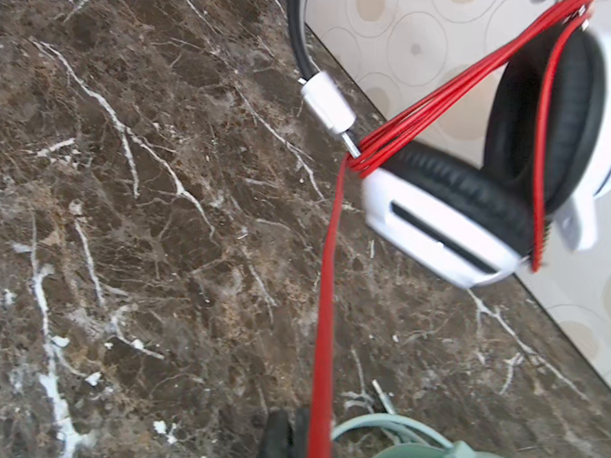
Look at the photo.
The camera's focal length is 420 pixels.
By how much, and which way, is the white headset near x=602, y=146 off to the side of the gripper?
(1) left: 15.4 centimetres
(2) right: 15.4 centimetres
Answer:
(2) right: 15.4 centimetres
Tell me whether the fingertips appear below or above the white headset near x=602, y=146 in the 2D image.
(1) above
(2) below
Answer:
(2) below
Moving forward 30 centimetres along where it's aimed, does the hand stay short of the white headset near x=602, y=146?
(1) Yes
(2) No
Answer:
(2) No
